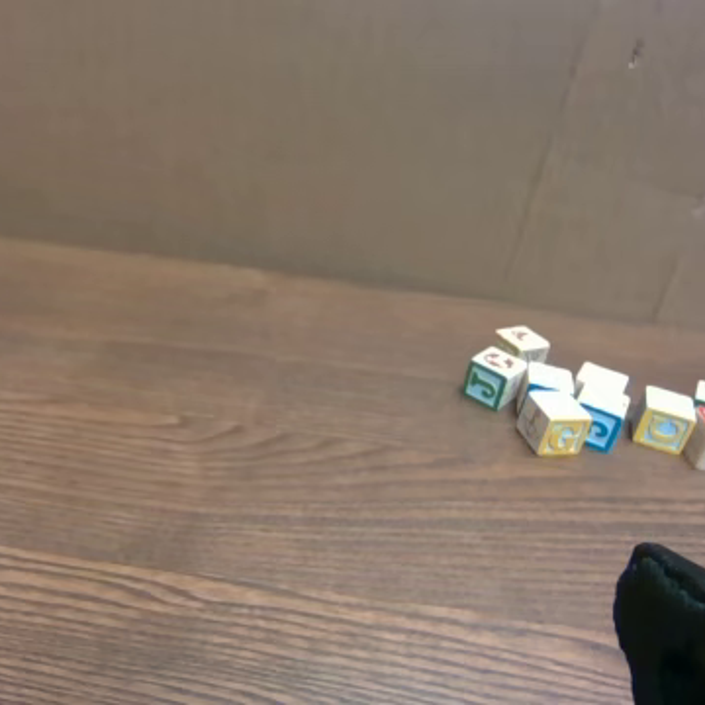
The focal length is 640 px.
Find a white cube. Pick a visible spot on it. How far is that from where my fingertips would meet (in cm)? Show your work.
Where the fingertips would meet: pixel (271, 579), depth: about 9.5 cm
White cube: pixel (525, 343), depth: about 47.6 cm
Ahead = object depth - fingertip depth = 47.6 - 9.5 = 38.1 cm
Right of the fingertips: about 18.6 cm
Down from the fingertips: about -4.2 cm
Total distance = sqrt(ahead^2 + right^2 + down^2) = sqrt(38.1^2 + 18.6^2 + (-4.2)^2) = 42.6 cm
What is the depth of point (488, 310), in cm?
59.6
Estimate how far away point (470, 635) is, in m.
0.286
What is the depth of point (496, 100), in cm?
53.5
